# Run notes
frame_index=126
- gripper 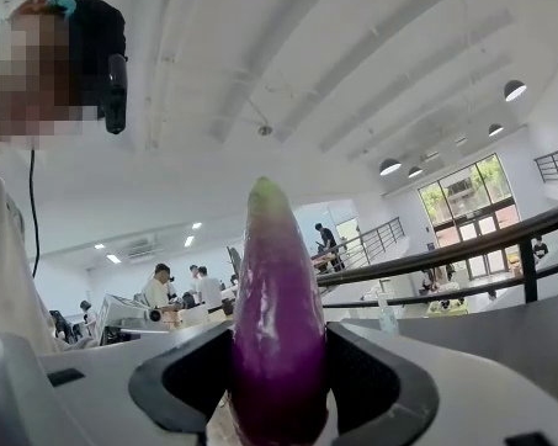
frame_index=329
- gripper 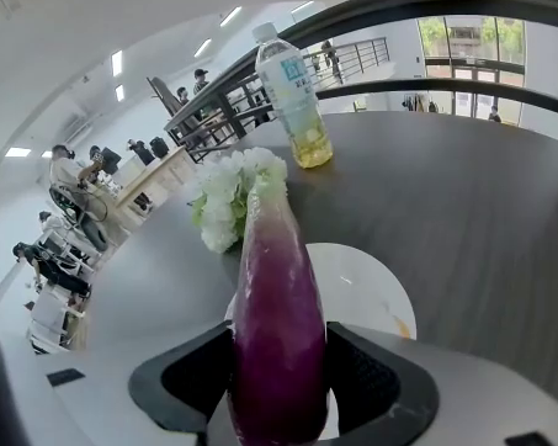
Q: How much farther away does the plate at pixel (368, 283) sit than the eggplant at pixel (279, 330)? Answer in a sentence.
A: From the camera, the plate at pixel (368, 283) is more distant than the eggplant at pixel (279, 330) by 0.07 metres.
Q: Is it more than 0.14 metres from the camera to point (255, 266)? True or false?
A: false
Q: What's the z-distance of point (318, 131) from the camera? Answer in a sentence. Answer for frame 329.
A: Point (318, 131) has a depth from the camera of 0.26 metres.
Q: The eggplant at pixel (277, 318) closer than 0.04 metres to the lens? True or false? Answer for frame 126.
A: false
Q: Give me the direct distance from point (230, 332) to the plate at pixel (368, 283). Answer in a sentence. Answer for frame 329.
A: The estimated distance from the plate at pixel (368, 283) to point (230, 332) is 0.11 metres.
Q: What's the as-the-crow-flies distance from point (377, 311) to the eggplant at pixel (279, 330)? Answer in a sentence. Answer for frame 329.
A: The distance of point (377, 311) from the eggplant at pixel (279, 330) is about 0.09 metres.
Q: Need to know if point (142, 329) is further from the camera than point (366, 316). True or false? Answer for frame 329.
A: true
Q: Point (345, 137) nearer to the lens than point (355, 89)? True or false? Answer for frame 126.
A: false
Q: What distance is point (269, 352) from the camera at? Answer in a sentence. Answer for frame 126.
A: The distance from the camera to point (269, 352) is 0.07 metres.
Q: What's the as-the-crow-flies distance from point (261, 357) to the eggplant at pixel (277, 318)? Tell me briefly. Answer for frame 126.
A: Straight-line distance, point (261, 357) to the eggplant at pixel (277, 318): 0.02 metres.
